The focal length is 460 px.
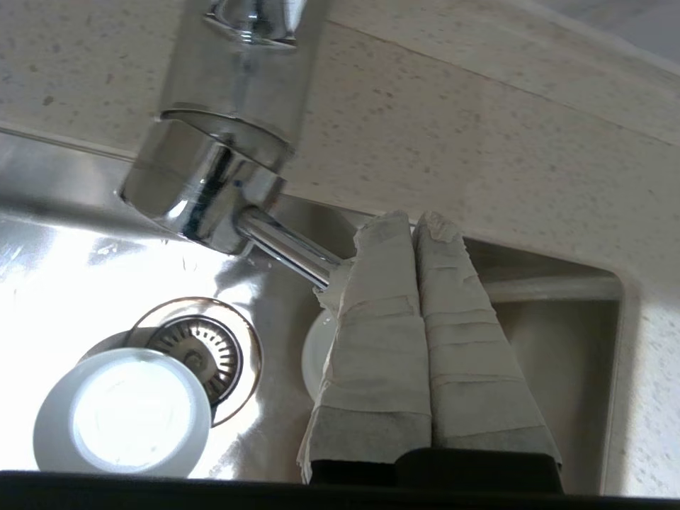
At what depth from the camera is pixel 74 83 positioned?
0.630 ft

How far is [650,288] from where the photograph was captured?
0.274 m

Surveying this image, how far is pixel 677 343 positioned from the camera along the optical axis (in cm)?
27.7

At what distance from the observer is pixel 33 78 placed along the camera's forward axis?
18.9 cm

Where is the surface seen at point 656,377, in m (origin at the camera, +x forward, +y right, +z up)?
(0.273, 0.200, -0.077)

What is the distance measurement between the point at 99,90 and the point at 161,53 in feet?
0.100

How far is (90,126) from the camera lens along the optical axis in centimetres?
19.3

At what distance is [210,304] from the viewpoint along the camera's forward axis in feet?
1.395

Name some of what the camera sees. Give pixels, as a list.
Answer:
- drain (202, 350)

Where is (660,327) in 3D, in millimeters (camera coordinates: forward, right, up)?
(275, 204, -46)

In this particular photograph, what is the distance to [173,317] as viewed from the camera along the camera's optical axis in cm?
41.7

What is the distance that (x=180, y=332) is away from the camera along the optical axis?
41.9 centimetres
